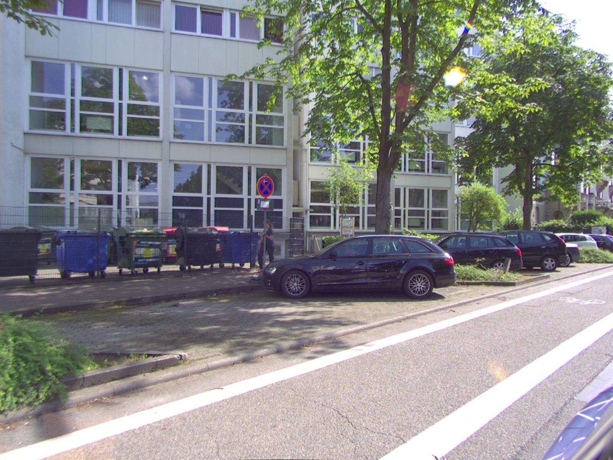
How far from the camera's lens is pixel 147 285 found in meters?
9.67

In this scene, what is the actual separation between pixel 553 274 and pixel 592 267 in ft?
13.5

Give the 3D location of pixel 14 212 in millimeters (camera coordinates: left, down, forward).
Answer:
(10972, -615, 13668)

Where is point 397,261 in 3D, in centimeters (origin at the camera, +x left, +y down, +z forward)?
(-205, 69, 878)

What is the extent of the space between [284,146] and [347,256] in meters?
9.88

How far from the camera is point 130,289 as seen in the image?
9.07 m

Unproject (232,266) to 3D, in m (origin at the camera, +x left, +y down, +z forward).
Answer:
(2.67, 1.27, 13.53)

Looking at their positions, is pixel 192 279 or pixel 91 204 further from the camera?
pixel 91 204

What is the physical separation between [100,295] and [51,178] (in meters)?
11.8

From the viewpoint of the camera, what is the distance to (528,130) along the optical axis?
1755 centimetres

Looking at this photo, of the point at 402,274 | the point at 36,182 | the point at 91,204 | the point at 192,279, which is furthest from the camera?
the point at 91,204

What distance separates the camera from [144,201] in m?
16.0

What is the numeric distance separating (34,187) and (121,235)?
696 cm

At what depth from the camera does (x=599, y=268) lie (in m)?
16.6

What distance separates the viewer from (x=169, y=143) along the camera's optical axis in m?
15.8

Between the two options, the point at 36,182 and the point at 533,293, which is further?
the point at 36,182

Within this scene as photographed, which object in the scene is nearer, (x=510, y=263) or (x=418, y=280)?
(x=418, y=280)

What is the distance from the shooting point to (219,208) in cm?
1659

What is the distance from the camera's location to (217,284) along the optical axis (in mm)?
10078

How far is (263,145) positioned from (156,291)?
32.1 ft

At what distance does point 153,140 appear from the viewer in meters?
15.7

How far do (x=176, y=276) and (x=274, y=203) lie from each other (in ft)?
22.7

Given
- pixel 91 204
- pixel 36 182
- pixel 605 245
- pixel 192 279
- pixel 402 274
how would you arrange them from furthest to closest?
pixel 605 245 > pixel 91 204 > pixel 36 182 > pixel 192 279 > pixel 402 274
